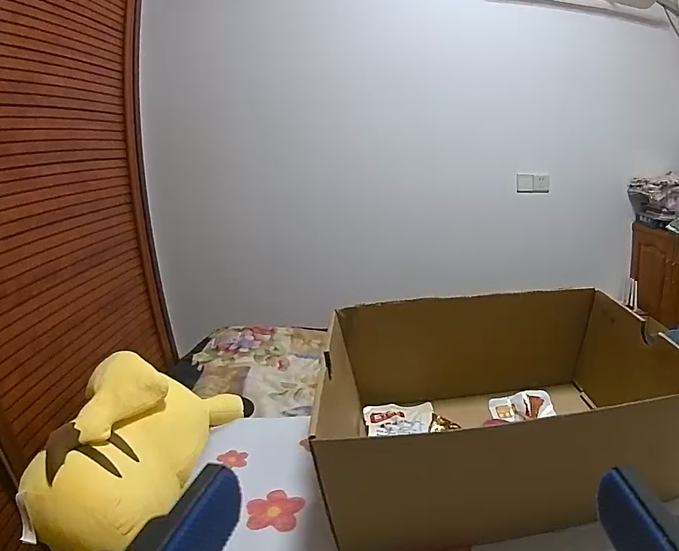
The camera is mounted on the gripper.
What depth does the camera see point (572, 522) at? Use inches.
Approximately 11.0in
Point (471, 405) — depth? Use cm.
Approximately 48.2cm
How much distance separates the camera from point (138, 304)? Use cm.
Approximately 117.1cm
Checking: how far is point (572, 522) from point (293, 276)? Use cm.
Approximately 206.6cm
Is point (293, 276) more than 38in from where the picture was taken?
Yes
